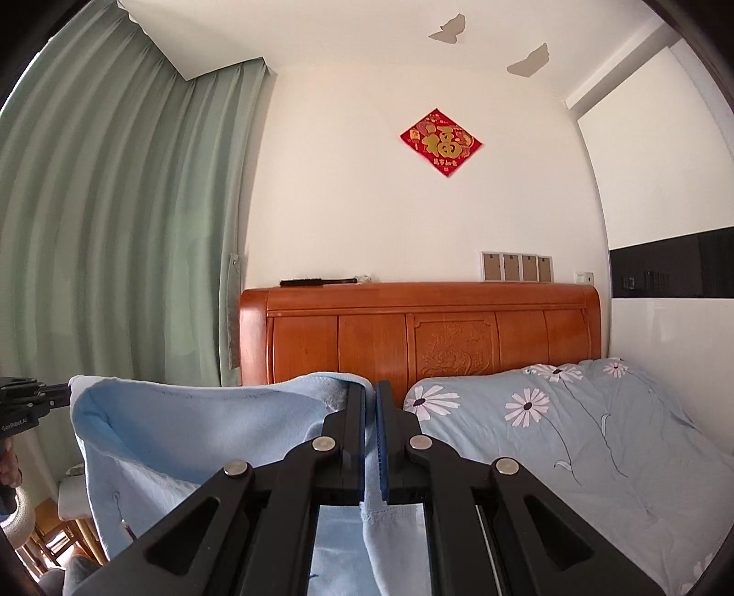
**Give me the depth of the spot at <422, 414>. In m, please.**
0.847 m

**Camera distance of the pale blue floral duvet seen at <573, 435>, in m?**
0.665 m

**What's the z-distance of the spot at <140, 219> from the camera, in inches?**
41.6 in

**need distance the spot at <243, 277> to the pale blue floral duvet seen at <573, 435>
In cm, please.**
151.0 cm

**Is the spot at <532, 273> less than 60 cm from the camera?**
No

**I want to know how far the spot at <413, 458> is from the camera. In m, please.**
0.075 m

